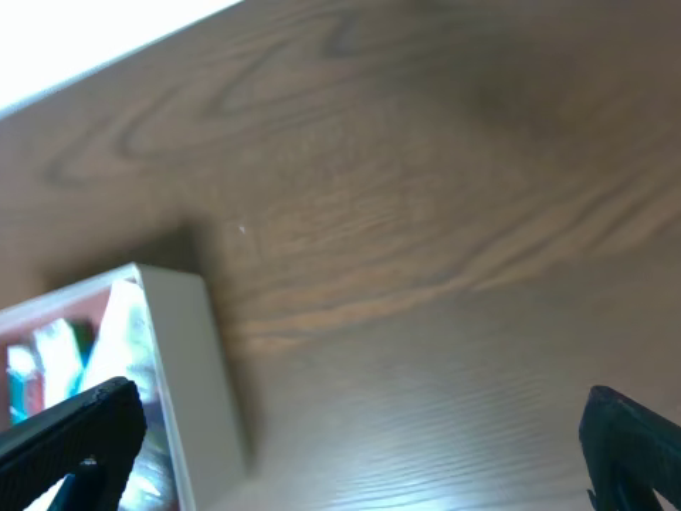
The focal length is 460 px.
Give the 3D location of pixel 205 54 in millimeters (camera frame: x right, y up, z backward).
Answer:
(-138, 205, -472)

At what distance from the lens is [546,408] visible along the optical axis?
1.131 feet

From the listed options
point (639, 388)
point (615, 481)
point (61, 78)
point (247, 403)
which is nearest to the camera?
point (615, 481)

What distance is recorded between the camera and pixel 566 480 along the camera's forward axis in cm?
33.5

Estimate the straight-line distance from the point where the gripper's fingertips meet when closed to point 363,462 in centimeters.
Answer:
31.2

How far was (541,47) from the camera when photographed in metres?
0.38

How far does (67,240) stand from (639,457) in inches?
20.95

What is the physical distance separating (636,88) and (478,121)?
0.12 meters

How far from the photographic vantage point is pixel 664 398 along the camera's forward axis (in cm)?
32.5

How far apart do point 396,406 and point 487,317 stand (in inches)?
4.07

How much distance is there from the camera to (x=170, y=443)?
0.33m

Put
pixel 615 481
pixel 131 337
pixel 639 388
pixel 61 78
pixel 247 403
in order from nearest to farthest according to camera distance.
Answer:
1. pixel 615 481
2. pixel 639 388
3. pixel 131 337
4. pixel 247 403
5. pixel 61 78

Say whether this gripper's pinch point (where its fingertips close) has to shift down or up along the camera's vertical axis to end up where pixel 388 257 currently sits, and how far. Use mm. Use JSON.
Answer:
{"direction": "up", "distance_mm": 33}

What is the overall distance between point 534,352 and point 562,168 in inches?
5.88

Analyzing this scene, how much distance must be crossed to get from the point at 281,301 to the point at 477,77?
0.854 ft

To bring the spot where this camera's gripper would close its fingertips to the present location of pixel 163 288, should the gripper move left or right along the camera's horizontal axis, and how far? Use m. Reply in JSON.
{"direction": "left", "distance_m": 0.143}

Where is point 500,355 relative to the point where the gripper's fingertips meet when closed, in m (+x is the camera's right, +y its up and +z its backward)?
(0.123, -0.044, -0.264)

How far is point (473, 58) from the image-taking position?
1.300 feet

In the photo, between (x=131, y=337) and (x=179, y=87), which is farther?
(x=179, y=87)

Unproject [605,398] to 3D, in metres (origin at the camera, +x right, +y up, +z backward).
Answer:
(0.050, -0.027, -0.085)

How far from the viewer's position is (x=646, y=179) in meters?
0.35

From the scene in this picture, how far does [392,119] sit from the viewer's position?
409 millimetres

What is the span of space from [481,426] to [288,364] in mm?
167

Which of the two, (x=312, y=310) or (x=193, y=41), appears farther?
(x=193, y=41)

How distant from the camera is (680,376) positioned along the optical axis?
0.32m

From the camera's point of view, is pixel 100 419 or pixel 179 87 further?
pixel 179 87

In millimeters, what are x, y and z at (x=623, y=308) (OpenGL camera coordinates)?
(214, -40, -340)
